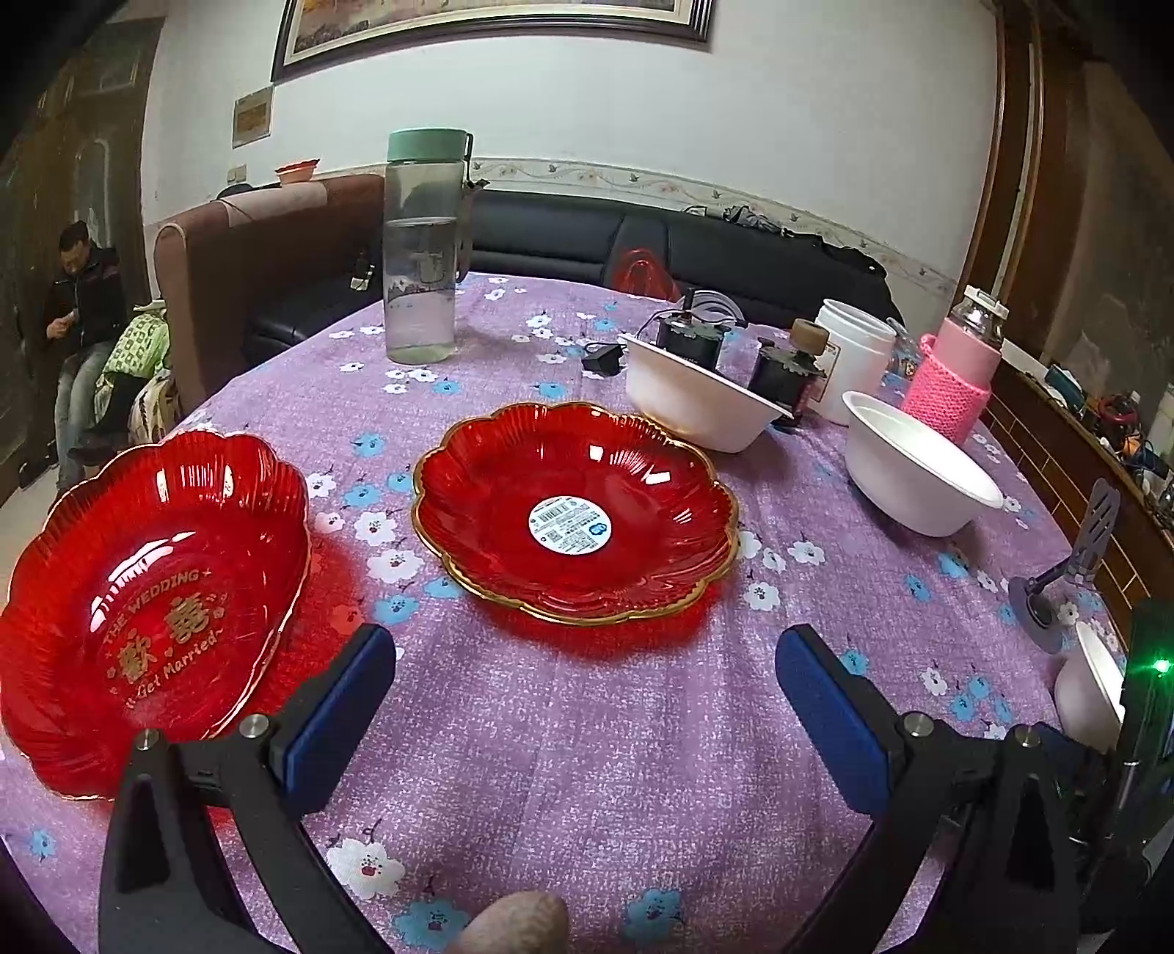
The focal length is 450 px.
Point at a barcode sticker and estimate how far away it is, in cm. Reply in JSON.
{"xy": [577, 514], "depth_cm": 24.3}
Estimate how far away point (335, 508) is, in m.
0.221
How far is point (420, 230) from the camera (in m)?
0.298
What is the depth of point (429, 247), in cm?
30.8
